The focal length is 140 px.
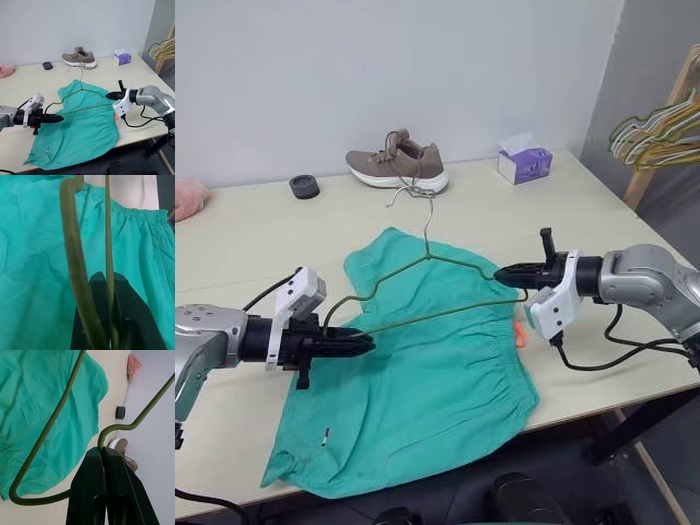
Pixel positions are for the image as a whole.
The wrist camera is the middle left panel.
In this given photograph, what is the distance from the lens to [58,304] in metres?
0.16

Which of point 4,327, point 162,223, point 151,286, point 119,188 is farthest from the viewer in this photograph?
point 119,188

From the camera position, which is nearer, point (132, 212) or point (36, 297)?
point (36, 297)

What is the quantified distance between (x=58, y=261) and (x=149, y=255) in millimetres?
134

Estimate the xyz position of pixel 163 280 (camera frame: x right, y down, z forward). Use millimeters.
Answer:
(107, 25, 197)

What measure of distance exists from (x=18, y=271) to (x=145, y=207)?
10.91 inches

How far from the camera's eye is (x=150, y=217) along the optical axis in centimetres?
25.4

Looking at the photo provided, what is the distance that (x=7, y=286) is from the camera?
0.16 meters

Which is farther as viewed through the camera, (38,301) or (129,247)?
(129,247)

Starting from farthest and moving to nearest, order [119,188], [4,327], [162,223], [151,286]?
[119,188] > [162,223] > [151,286] > [4,327]

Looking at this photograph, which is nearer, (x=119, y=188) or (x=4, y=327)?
(x=4, y=327)

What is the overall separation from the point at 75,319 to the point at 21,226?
0.574 ft

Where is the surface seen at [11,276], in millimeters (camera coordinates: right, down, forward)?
(-85, 16, 164)

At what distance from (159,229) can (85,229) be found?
5.11 inches

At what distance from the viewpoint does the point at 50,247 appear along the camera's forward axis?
7.59 inches

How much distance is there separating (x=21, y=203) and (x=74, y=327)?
0.21 meters

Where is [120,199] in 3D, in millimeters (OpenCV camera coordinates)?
(70, -133, 302)

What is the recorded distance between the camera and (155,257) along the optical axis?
8.60 inches

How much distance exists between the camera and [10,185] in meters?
0.22

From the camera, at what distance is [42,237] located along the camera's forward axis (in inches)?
7.77

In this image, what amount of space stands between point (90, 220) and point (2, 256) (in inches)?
5.10

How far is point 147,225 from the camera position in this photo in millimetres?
245

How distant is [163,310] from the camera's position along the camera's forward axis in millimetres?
172
